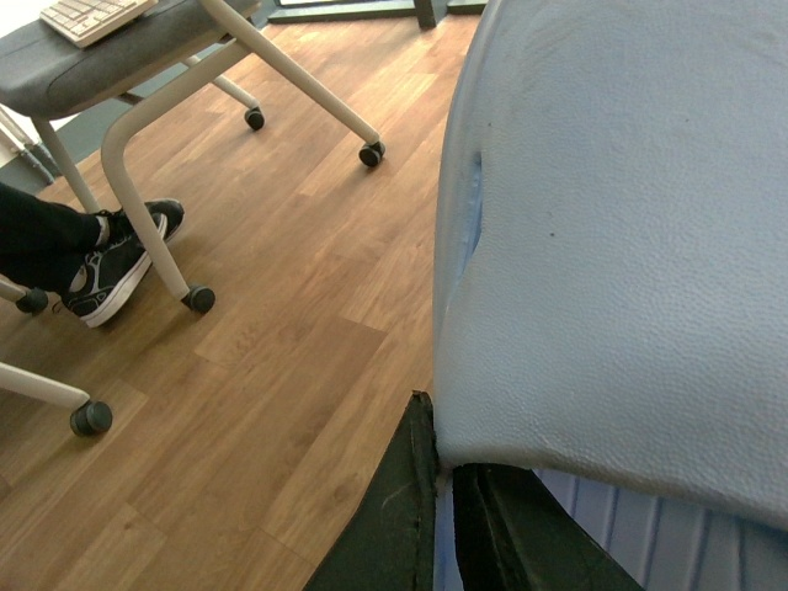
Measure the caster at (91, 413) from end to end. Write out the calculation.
Actual size ~ 5.6 cm
Edge pixels: (91, 402), (91, 435)
Size in pixels = 435 - 402 = 33 px
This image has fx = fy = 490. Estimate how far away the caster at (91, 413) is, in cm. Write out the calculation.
Depth = focal length * actual size / size in pixels = 490 * 5.6 / 33 = 83.2 cm
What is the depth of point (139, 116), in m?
0.760
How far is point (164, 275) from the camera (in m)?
0.895
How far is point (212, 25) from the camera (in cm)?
70.5
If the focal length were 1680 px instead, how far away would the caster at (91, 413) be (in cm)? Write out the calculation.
Depth = focal length * actual size / size in pixels = 1680 * 5.6 / 33 = 285.1 cm
